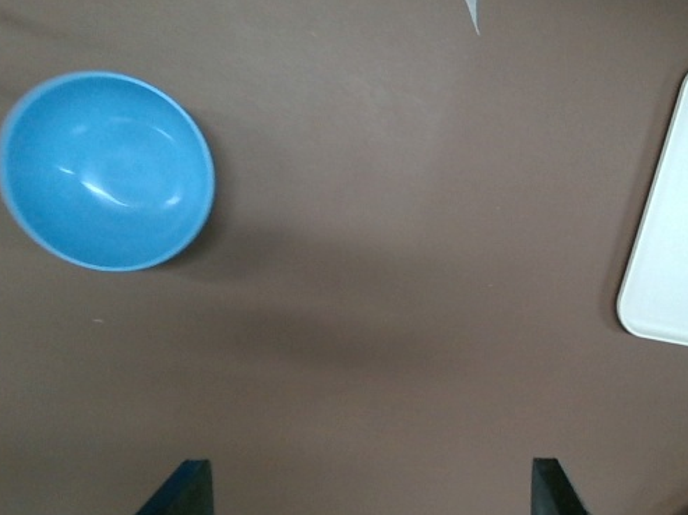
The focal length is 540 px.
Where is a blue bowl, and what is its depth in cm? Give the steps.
Location: (103, 162)
Opposite edges: (105, 73), (105, 270)
Size in pixels = 270 - 73 = 197 px
Real size ~ 13.5 cm
Distance from the camera = focal length * real size / size in pixels = 540 * 13.5 / 197 = 37.0 cm
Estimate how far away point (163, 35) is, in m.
0.40
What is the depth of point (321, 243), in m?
0.45
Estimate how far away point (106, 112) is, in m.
0.38
